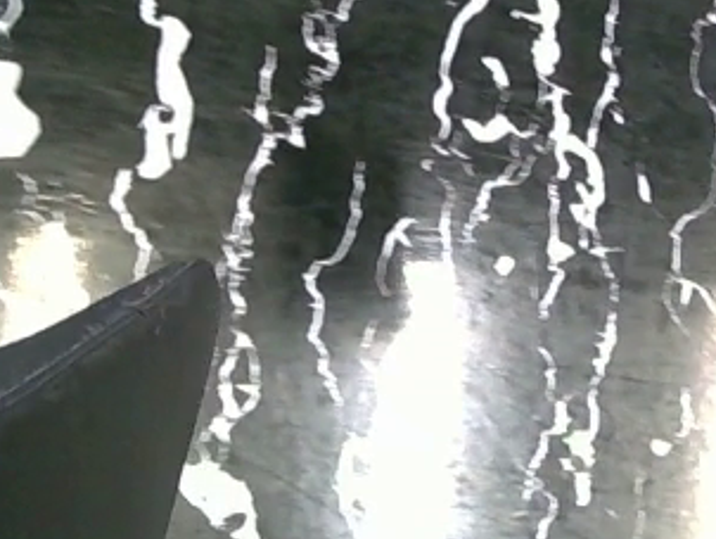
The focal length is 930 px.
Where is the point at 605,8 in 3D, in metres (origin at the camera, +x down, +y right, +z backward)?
(-0.094, 0.089, -0.320)

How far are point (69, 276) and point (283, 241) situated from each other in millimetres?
67

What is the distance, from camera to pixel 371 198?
31.7cm

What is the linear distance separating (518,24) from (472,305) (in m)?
0.10

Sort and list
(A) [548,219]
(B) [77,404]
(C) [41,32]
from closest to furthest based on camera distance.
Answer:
(B) [77,404]
(C) [41,32]
(A) [548,219]

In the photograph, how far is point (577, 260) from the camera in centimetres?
32.6

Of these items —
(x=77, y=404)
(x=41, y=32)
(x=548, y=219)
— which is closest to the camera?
(x=77, y=404)

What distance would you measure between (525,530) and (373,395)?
74mm

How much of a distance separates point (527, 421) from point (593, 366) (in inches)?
1.21

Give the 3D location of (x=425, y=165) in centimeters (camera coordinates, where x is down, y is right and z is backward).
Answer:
(-3.6, 2.4, -31.8)

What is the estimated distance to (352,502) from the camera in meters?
0.33

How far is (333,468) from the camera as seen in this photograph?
32.3 centimetres

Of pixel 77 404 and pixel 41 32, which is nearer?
pixel 77 404

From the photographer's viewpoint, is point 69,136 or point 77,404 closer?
point 77,404

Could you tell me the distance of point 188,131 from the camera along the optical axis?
0.31m

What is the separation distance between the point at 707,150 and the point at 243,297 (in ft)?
0.57

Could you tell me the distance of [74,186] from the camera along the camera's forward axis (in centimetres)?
30.7

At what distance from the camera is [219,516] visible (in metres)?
0.32

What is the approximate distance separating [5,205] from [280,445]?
11.6 centimetres

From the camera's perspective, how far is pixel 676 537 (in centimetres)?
33.9

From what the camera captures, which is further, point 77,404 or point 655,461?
point 655,461

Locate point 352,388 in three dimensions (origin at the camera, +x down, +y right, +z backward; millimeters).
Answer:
(40, -1, -322)

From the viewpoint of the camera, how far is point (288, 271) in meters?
0.32
